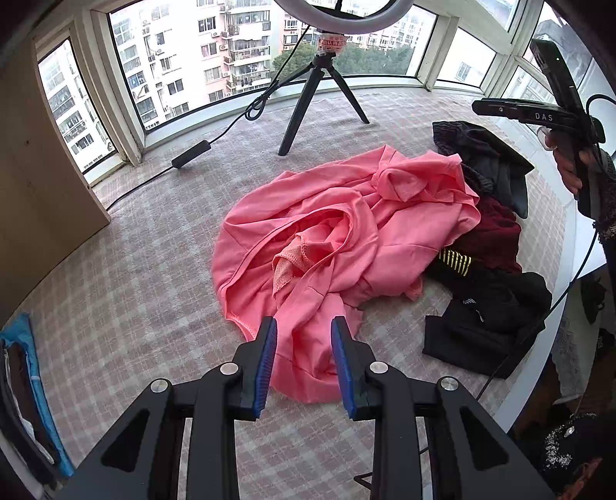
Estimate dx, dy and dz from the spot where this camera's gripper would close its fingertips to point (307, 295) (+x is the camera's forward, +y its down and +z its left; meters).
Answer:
(0.088, -0.001, -0.003)

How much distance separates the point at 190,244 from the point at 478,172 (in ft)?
1.502

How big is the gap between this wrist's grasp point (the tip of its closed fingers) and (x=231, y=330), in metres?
0.137

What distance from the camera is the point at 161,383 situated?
6.3 centimetres

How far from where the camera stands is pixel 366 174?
1.053ft

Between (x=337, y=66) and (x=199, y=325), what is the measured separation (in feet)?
2.107

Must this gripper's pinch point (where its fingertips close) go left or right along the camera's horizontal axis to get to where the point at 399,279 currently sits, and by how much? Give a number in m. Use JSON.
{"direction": "right", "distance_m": 0.098}

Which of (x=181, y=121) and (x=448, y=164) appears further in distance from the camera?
(x=181, y=121)

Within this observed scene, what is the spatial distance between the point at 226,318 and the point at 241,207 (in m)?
0.129

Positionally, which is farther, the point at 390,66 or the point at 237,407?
the point at 390,66

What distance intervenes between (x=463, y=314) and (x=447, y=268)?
65 mm

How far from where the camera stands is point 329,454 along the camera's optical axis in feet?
0.604

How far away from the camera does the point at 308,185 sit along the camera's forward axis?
0.301m

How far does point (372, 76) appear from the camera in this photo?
523 millimetres

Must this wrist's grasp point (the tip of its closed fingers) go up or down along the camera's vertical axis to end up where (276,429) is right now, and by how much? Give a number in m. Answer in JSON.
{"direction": "down", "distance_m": 0.138}

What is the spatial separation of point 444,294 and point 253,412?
29.0 cm

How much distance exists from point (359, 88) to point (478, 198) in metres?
0.453

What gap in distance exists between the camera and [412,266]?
0.762ft

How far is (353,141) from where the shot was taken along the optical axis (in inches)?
15.19

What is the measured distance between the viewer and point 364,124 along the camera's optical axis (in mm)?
418

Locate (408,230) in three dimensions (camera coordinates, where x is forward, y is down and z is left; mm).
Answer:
(247, -32, -116)

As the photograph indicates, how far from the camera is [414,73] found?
56.5cm

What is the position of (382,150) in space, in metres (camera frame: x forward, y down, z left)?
(0.347, -0.181, -0.127)

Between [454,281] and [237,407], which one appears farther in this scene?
[454,281]

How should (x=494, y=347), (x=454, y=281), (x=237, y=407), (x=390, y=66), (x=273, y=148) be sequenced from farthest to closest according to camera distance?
1. (x=390, y=66)
2. (x=273, y=148)
3. (x=454, y=281)
4. (x=494, y=347)
5. (x=237, y=407)

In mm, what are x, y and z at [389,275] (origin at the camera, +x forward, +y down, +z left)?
(232, 16, -87)

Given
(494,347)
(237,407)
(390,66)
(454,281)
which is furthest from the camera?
(390,66)
